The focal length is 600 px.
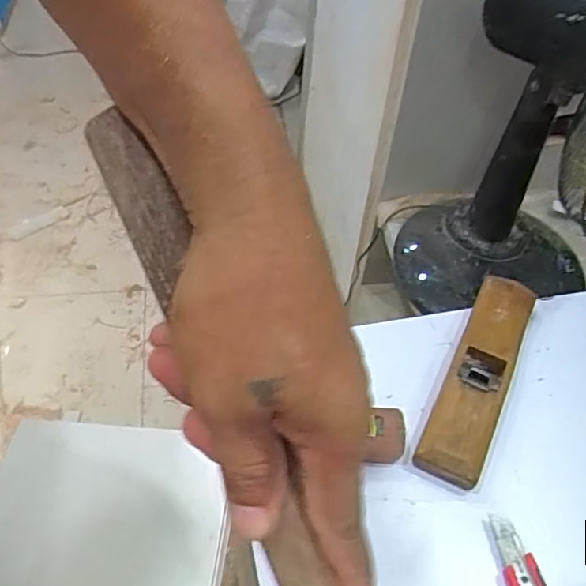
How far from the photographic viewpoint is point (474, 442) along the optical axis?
51.3cm

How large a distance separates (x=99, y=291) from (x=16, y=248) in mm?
319

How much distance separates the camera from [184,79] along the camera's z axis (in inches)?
8.08

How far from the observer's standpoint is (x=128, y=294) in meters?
1.701

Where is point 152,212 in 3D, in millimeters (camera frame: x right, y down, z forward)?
(-58, -33, 249)

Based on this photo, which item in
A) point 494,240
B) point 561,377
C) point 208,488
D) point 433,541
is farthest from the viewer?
point 494,240

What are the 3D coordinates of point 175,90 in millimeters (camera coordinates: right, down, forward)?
(-41, -70, 207)

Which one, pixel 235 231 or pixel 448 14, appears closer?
pixel 235 231

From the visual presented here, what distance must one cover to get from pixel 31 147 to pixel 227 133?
226.2 cm

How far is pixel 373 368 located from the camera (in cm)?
59.5

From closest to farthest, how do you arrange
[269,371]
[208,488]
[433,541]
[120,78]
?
[269,371], [120,78], [208,488], [433,541]

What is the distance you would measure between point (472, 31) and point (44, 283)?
139.9 cm

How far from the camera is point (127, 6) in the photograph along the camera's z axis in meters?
0.218

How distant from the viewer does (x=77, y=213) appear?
76.64 inches

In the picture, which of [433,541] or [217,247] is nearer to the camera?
[217,247]

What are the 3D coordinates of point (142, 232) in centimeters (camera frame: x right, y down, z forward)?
(-6.4, -2.6, 25.3)

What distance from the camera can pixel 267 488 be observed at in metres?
0.226

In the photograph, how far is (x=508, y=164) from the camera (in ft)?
2.615

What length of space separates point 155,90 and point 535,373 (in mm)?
497

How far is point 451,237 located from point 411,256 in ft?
0.247

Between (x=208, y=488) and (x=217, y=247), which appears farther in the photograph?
(x=208, y=488)

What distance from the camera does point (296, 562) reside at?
239 millimetres

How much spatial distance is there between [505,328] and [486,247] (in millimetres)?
327
